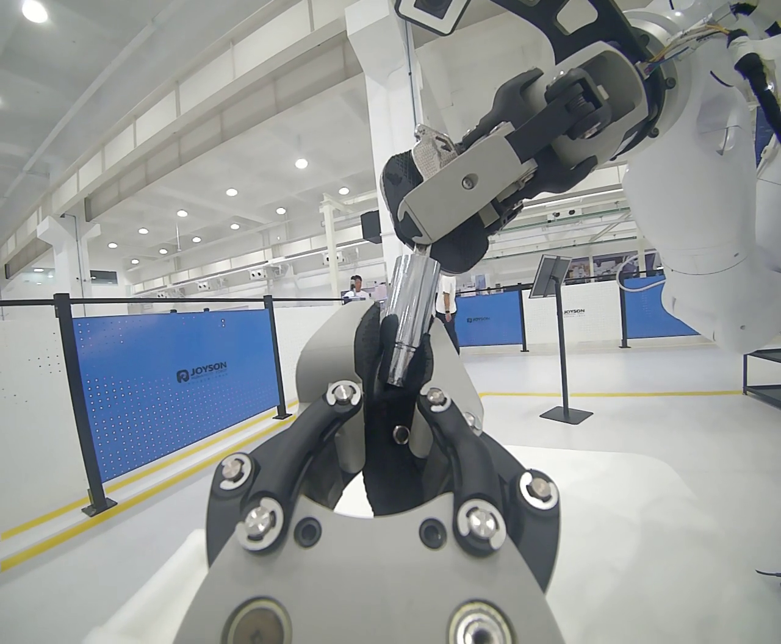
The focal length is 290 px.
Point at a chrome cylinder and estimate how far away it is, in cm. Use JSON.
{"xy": [416, 274], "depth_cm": 11.2}
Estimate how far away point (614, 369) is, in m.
3.20
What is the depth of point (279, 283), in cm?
601.3
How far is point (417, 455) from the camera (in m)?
0.10
